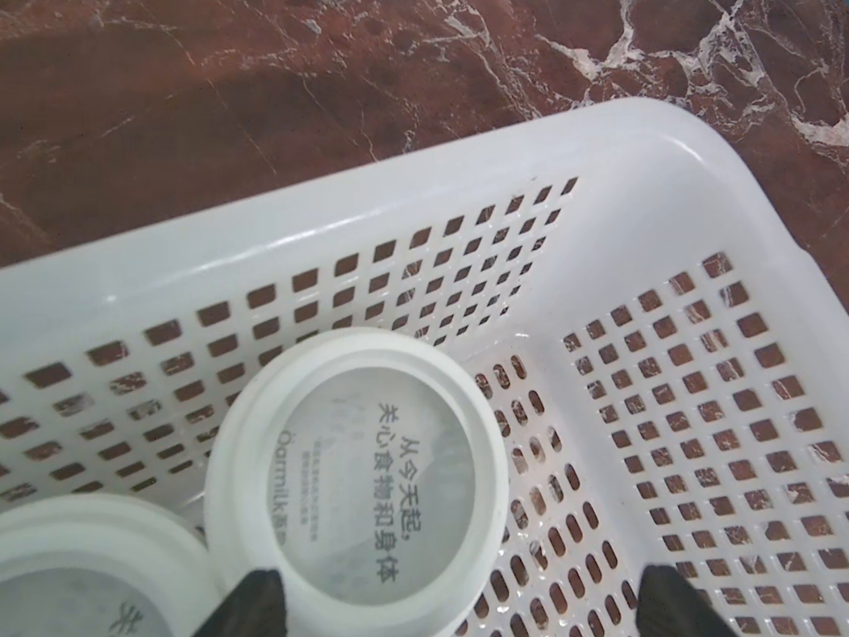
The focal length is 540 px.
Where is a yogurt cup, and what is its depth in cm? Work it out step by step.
Pixel: (356, 497)
Endpoints: (262, 371), (460, 622)
Apparent size = sqrt((460 - 262)**2 + (622 - 371)**2) = 320 px
Actual size ~ 6.9 cm
Depth = focal length * actual size / apparent size = 540 * 6.9 / 320 = 11.6 cm
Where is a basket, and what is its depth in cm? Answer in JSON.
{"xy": [440, 191], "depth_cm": 13.3}
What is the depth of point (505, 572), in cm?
20.4
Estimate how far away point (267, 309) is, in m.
0.128
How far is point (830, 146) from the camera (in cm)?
38.0
